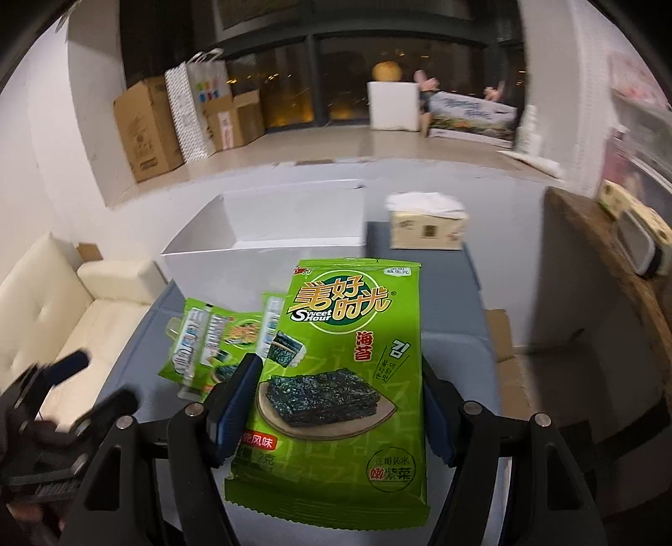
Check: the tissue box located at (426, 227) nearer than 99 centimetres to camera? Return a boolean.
True
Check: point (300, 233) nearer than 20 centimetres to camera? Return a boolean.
False
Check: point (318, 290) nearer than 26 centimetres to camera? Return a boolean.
True
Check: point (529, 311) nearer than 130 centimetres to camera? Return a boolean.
True
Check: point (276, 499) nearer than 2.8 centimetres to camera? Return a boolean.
False
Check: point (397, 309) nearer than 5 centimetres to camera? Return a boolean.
False
